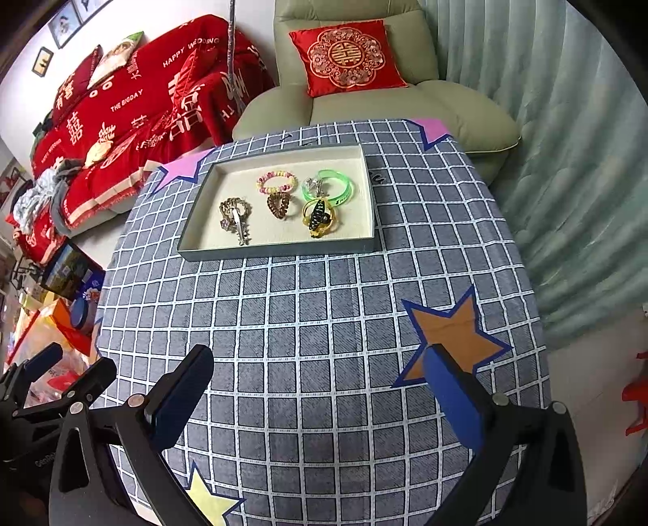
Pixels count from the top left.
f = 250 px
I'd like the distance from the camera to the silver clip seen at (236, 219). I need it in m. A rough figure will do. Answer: 0.37 m
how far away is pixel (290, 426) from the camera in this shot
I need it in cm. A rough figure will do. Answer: 25 cm
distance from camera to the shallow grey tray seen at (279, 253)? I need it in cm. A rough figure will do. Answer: 34 cm
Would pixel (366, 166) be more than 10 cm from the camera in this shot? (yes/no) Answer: yes
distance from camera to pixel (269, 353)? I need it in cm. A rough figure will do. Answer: 29 cm
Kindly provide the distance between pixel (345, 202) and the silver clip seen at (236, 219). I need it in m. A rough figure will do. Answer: 0.17 m
